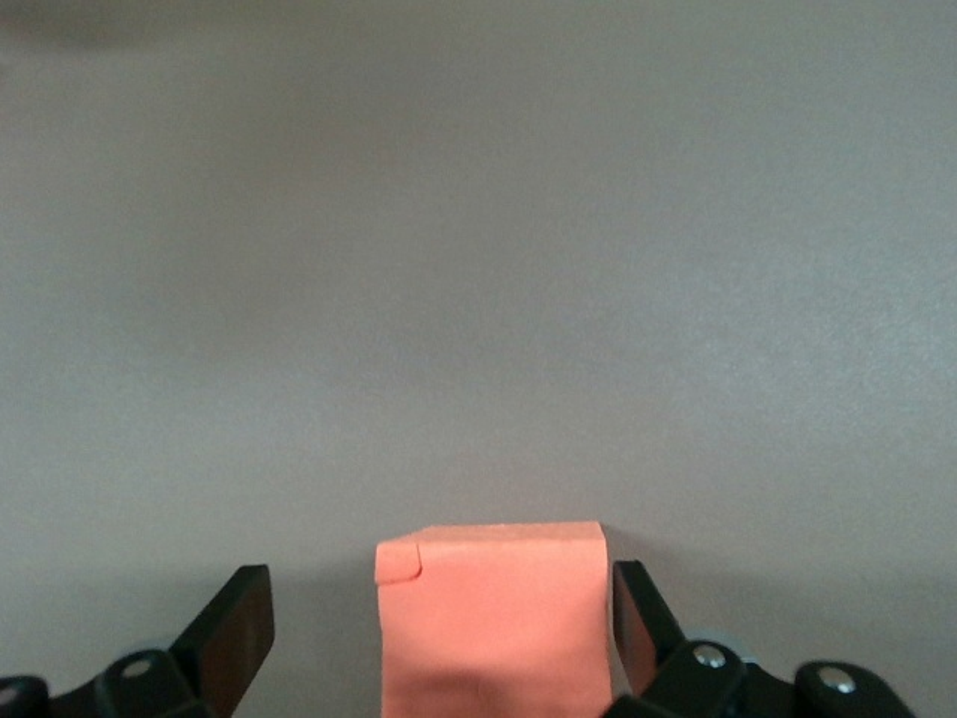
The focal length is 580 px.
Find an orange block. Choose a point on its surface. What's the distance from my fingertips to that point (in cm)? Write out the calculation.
Where the fingertips would meet: pixel (443, 572), depth ≈ 16.4 cm
Orange block: pixel (494, 612), depth ≈ 14.4 cm
Ahead = object depth − fingertip depth = 14.4 − 16.4 = -2.0 cm
Right of the fingertips ≈ 1.4 cm
Down from the fingertips ≈ 0.3 cm
Distance = √(ahead² + right² + down²) = √((-2.0)² + 1.4² + 0.3²) = 2.5 cm
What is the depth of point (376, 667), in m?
0.204
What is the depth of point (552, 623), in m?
0.142
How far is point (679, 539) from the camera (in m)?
0.195
